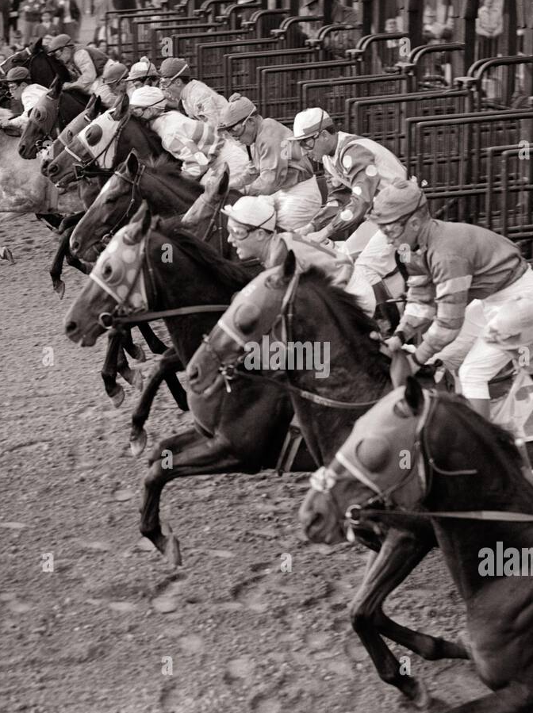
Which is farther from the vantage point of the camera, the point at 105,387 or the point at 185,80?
the point at 185,80

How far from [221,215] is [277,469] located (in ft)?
7.35

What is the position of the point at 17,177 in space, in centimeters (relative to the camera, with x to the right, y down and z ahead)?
(-210, -151, 1161)

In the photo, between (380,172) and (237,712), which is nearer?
(237,712)

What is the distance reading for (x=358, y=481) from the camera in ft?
12.3

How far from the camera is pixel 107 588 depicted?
19.2ft

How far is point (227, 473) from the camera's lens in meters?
6.79

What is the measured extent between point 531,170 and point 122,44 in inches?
509

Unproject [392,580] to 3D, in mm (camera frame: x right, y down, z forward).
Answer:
(443, 788, 4790)

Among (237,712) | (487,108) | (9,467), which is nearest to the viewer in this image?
(237,712)

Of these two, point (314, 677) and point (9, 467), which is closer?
point (314, 677)

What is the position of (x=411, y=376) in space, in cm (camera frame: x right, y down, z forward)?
(40, 5, 373)

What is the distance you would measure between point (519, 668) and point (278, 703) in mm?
1207

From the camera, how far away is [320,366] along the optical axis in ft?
16.3

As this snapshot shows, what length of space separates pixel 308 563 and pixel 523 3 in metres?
5.60

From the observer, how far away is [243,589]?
18.9 feet

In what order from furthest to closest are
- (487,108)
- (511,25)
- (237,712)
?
(511,25)
(487,108)
(237,712)

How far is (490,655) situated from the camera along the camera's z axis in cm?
390

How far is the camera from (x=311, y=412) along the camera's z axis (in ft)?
16.4

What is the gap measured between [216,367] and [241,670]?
1152 millimetres

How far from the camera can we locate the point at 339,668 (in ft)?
16.7

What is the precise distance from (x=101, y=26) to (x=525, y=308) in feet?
66.6

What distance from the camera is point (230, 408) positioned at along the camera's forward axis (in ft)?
19.3
